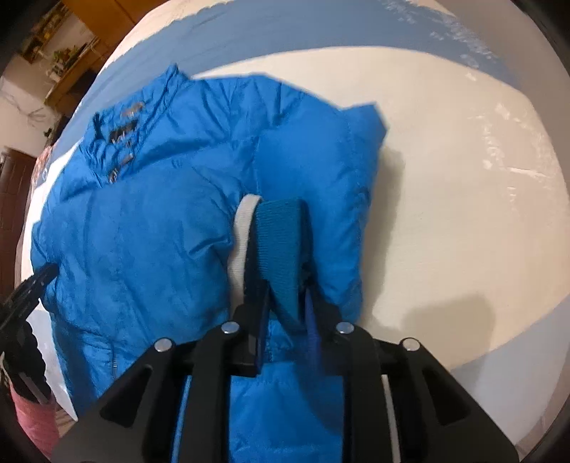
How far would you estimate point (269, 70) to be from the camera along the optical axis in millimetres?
179

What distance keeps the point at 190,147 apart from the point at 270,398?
0.204 metres

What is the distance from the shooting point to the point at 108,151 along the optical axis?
18.6 centimetres

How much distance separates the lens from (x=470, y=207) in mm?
133

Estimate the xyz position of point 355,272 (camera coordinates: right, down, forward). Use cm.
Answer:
(3.5, 1.8, 10.6)

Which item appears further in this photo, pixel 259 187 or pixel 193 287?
pixel 259 187

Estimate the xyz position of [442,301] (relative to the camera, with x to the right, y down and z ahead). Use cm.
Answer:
(11.5, 4.8, 12.7)

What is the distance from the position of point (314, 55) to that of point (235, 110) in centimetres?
11.6

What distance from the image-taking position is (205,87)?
17.2cm

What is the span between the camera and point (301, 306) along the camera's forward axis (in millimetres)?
104

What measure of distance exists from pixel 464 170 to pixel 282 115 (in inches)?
6.40

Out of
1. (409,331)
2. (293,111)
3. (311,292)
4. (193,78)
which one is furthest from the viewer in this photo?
(193,78)

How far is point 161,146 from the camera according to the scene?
17.1 cm

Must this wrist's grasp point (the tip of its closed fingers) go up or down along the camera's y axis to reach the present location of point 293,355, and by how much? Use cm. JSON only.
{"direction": "down", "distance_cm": 3.9}

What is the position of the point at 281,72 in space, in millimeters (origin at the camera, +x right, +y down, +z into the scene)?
(-5, -164, 176)

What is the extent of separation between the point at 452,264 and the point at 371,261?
0.069m

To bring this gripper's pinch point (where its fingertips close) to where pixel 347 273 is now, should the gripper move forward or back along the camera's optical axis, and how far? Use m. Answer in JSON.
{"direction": "back", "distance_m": 0.024}

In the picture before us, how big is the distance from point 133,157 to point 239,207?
0.154 m

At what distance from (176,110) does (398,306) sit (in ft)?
0.841

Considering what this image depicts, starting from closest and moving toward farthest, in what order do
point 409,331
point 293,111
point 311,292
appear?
point 311,292 → point 409,331 → point 293,111

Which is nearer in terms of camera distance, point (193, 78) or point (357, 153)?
point (357, 153)

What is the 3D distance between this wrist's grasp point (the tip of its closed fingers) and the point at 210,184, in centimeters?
8.9

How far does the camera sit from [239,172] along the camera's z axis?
0.472 feet

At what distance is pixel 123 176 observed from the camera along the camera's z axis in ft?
0.593

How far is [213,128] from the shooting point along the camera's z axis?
16.2cm

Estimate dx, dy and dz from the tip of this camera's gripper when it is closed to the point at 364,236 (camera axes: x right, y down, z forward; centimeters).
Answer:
(5.2, -3.6, 1.4)

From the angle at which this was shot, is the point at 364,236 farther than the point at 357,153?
Yes
